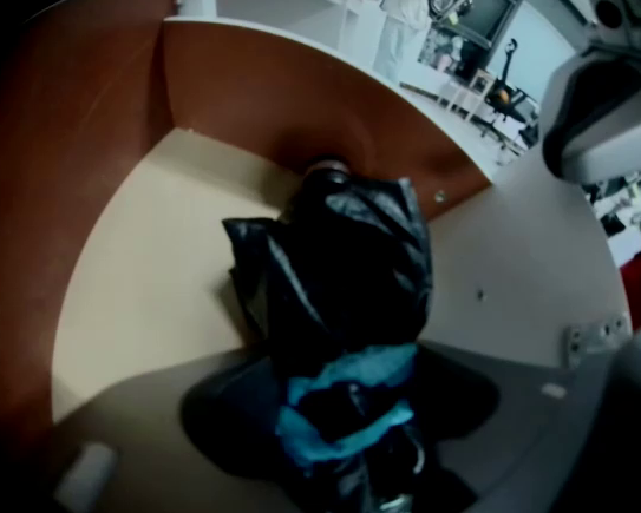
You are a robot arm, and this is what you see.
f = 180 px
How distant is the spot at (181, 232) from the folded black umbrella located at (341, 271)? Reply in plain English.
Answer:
Just about 107 millimeters.
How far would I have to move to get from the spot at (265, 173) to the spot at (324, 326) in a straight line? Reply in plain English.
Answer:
They're about 125 millimeters apart.
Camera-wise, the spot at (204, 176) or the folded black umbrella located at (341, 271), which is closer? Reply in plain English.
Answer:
That's the folded black umbrella located at (341, 271).
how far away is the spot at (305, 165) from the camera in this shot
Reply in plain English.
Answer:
It's 140 millimeters away.
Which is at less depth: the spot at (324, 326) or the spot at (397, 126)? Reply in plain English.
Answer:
The closer one is the spot at (324, 326).
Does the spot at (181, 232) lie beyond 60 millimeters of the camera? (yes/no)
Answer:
Yes.
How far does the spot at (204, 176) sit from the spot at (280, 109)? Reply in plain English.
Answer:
Somewhere around 74 millimeters.
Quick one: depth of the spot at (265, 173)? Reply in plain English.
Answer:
136 millimeters.
